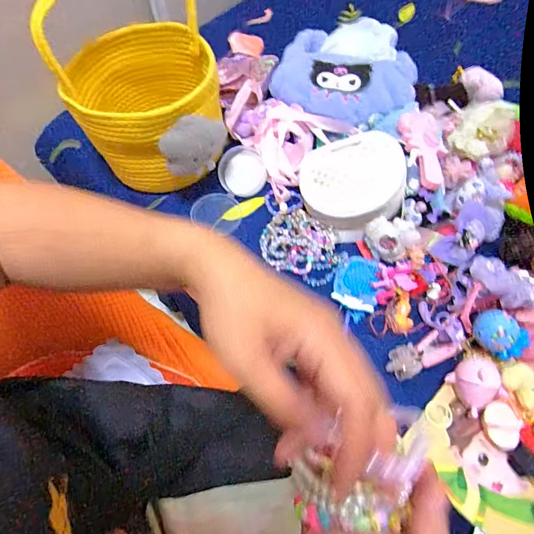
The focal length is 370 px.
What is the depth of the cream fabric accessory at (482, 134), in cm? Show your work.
Opposite edges: (450, 132), (514, 132)
Real size ~ 9.7 cm
Size in pixels = 514 - 450 = 64 px
Depth = focal length * real size / size in pixels = 370 * 9.7 / 64 = 56.1 cm
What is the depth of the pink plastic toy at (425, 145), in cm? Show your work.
Opposite edges: (410, 111), (443, 186)
Real size ~ 12.5 cm
Size in pixels = sqrt((443 - 410)**2 + (186 - 111)**2) = 82 px
Depth = focal length * real size / size in pixels = 370 * 12.5 / 82 = 56.4 cm
